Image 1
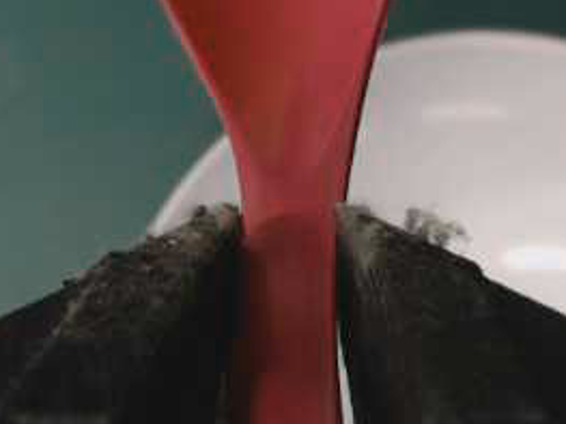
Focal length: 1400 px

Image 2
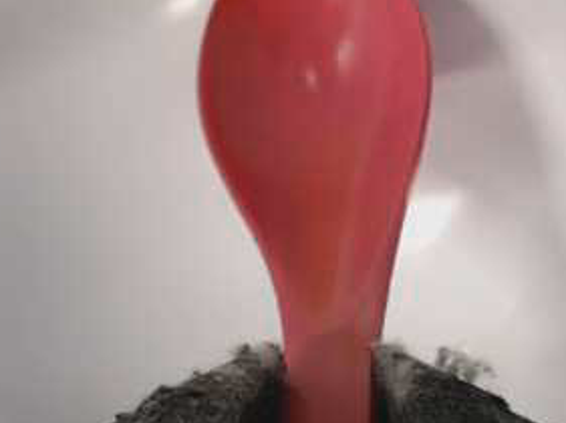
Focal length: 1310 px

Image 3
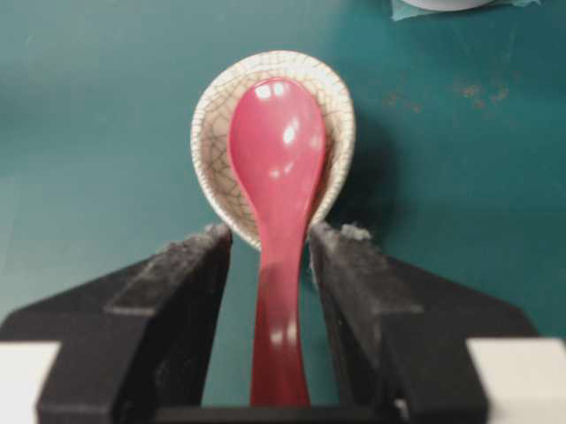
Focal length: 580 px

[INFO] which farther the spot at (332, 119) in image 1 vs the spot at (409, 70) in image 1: The spot at (409, 70) in image 1.
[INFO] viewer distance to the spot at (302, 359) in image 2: 16.3 cm.
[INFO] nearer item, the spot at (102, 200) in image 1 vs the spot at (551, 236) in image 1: The spot at (551, 236) in image 1.
